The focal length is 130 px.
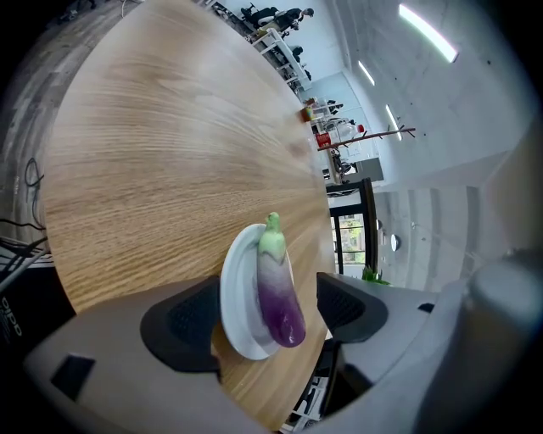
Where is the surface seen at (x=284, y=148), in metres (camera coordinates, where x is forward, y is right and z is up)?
(0.259, 0.029, 0.146)

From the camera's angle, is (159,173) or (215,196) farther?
(215,196)

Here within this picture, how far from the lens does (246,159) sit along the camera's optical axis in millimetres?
155

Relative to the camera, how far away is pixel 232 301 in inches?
3.49

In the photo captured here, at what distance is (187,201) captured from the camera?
3.57 inches

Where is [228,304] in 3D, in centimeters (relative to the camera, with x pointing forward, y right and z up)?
(8.1, -3.1, -6.6)

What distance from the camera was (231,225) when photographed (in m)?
0.127

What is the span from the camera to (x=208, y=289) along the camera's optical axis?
6.6cm

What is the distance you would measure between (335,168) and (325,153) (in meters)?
0.251

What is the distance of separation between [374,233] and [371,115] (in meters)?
5.141

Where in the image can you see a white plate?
(237, 297)

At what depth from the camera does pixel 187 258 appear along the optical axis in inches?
3.38

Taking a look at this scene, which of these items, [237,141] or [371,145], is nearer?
[237,141]

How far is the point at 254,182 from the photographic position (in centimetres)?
16.4

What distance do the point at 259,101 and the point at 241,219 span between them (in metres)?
0.227

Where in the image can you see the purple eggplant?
(276, 288)

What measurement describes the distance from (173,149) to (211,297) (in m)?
0.111

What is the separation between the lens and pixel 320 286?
0.261 feet

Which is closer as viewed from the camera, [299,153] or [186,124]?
[186,124]
